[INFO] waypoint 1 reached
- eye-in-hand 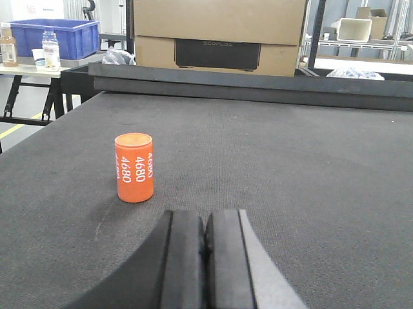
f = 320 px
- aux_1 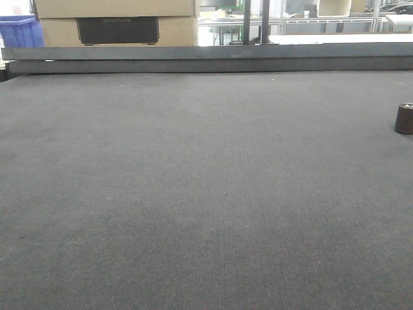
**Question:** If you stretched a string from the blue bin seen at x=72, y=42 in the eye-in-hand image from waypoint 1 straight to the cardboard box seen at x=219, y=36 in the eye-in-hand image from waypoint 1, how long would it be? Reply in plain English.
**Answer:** Straight-line distance, the blue bin seen at x=72, y=42 in the eye-in-hand image from waypoint 1 to the cardboard box seen at x=219, y=36 in the eye-in-hand image from waypoint 1: 86.8 centimetres.

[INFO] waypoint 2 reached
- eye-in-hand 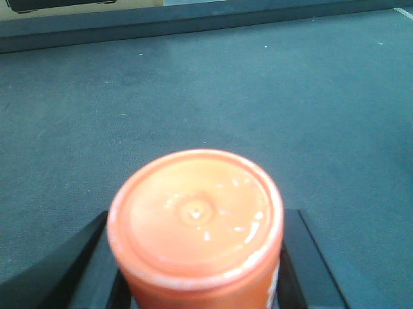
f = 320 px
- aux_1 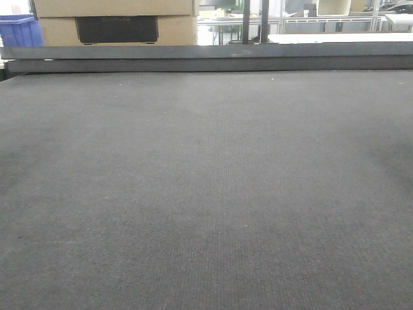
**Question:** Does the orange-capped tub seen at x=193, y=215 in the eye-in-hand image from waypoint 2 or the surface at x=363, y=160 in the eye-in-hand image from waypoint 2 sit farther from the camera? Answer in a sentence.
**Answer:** Looking at the orange-capped tub seen at x=193, y=215 in the eye-in-hand image from waypoint 2 and the surface at x=363, y=160 in the eye-in-hand image from waypoint 2, the one further back is the surface at x=363, y=160 in the eye-in-hand image from waypoint 2.

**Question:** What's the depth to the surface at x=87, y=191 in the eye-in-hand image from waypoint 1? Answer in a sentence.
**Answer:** The camera is separated from the surface at x=87, y=191 in the eye-in-hand image from waypoint 1 by 42.4 centimetres.

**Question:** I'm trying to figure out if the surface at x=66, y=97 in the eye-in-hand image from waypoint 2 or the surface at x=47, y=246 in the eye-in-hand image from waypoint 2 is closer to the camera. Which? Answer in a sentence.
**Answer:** Comparing the surface at x=66, y=97 in the eye-in-hand image from waypoint 2 with the surface at x=47, y=246 in the eye-in-hand image from waypoint 2, the nearer to the camera is the surface at x=47, y=246 in the eye-in-hand image from waypoint 2.

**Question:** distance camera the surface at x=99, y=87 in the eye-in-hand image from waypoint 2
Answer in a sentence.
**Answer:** Seen from the camera, the surface at x=99, y=87 in the eye-in-hand image from waypoint 2 lies at a depth of 69.8 centimetres.

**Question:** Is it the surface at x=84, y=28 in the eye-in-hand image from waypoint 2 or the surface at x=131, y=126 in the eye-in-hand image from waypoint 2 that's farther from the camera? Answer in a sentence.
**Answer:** Checking the surface at x=84, y=28 in the eye-in-hand image from waypoint 2 against the surface at x=131, y=126 in the eye-in-hand image from waypoint 2, the farther from the camera turns out to be the surface at x=84, y=28 in the eye-in-hand image from waypoint 2.

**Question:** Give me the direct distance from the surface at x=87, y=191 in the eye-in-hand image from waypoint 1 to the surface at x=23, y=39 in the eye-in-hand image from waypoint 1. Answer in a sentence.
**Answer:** Measured point to point, the surface at x=87, y=191 in the eye-in-hand image from waypoint 1 and the surface at x=23, y=39 in the eye-in-hand image from waypoint 1 are 133.4 centimetres apart.

